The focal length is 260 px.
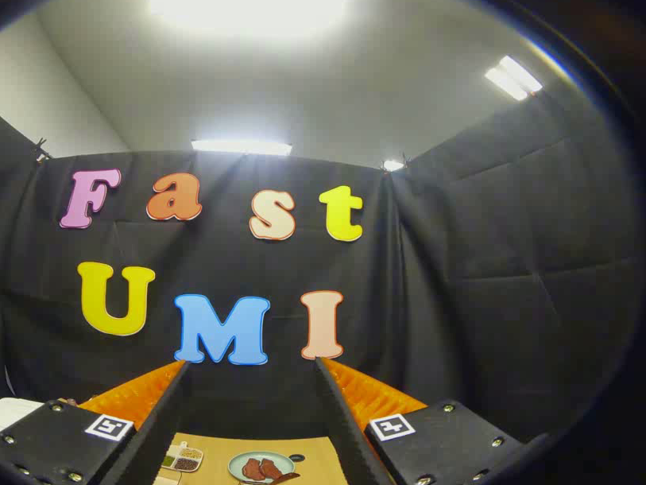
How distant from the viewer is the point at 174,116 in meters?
2.241

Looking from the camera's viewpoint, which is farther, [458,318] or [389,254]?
[389,254]

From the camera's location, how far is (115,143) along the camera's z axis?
2.232 meters

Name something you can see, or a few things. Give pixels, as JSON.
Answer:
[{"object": "plate", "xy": [260, 465]}, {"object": "chopstick holder", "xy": [297, 459]}]

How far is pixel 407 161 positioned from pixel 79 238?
1.557 m

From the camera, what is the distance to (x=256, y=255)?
935mm

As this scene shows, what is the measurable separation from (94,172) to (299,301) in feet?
3.655

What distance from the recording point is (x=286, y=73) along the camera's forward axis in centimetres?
195.7

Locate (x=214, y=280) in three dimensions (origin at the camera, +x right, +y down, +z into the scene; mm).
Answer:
(-384, 155, 845)

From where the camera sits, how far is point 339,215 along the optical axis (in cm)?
114.2

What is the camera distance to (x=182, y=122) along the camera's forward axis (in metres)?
2.372

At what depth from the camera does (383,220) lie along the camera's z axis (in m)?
1.198

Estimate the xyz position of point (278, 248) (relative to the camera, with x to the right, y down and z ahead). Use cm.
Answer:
(-17.2, 2.6, 98.0)

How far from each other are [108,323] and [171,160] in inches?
32.99

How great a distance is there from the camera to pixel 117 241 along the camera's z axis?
0.732 m

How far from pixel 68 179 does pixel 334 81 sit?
8.064 feet

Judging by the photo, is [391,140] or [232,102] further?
[391,140]

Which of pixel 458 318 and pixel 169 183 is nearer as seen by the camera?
pixel 458 318
